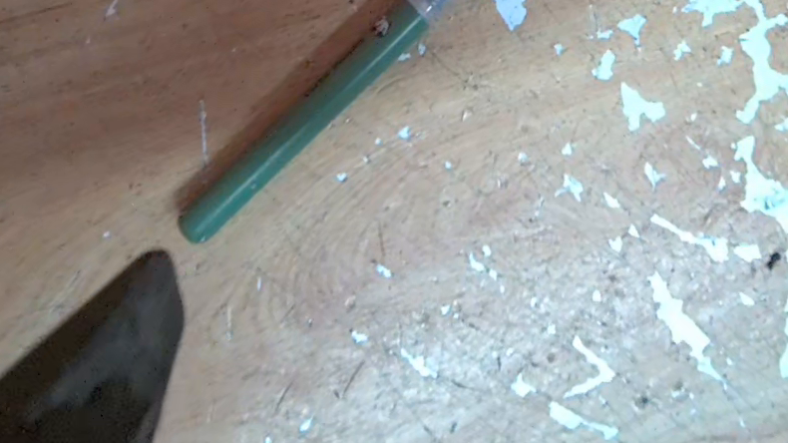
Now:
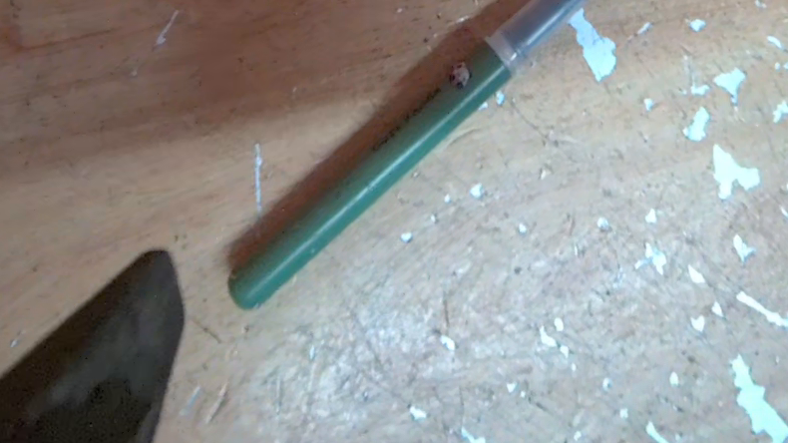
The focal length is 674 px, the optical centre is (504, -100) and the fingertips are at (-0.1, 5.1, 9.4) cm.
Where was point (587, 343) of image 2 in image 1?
[513, 267]
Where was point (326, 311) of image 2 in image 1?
[270, 247]
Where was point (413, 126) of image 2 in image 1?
[340, 76]
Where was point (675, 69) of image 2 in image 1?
[581, 17]
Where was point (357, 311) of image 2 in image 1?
[299, 246]
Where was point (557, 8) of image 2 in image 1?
out of view
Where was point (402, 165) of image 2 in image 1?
[334, 112]
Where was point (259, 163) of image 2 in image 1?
[204, 116]
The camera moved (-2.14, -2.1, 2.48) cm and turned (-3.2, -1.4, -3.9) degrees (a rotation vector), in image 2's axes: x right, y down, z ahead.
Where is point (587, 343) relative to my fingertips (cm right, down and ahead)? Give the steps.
Same point in image 1: (513, 267)
Lens distortion: small
Without the rotation = (513, 267) rotated by (3.2, 1.4, 3.9) degrees = (506, 220)
Shift in y = 220 - 343 = -123 px
Pixels from centre = 220 - (-100) = 320 px
Depth = (focal length * move down - pixels from centre * move ahead) / shift = (674 * (-2.1) - 320 * 2.48) / (-123) = (-1415.4 - 793.6) / (-123) = -2209 / (-123) = 18.0 cm
Right of the camera ≈ 2.2 cm
Down from the camera ≈ 11.1 cm
From the fingertips = (right, down, depth) - fingertips = (2.2, 11.1, 18.0) - (-0.1, 5.1, 9.4) = (2.3, 6.0, 8.6) cm
If I closed now, would that point be between the fingertips? no
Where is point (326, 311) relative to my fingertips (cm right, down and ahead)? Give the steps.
Same point in image 1: (270, 247)
Lens distortion: small
Without the rotation = (270, 247) rotated by (3.2, 1.4, 3.9) degrees = (273, 183)
Shift in y = 183 - 311 = -128 px
Pixels from centre = 183 - (-100) = 283 px
Depth = (focal length * move down - pixels from centre * move ahead) / shift = (674 * (-2.1) - 283 * 2.48) / (-128) = (-1415.4 - 701.84) / (-128) = -2117.24 / (-128) = 16.5 cm
Right of the camera ≈ -4.4 cm
Down from the camera ≈ 9.4 cm
From the fingertips = (right, down, depth) - fingertips = (-4.4, 9.4, 16.5) - (-0.1, 5.1, 9.4) = (-4.3, 4.3, 7.1) cm
If I closed now, would that point be between the fingertips? no
